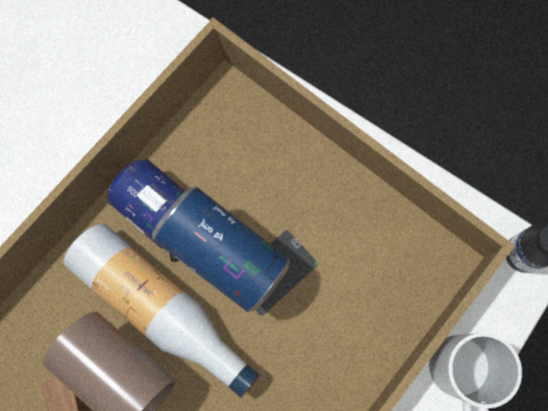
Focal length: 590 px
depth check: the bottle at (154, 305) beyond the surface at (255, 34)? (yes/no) No
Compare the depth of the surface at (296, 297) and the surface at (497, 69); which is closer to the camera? The surface at (296, 297)
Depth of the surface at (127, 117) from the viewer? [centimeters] 63.6cm
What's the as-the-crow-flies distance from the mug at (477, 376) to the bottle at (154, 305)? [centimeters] 34.5cm
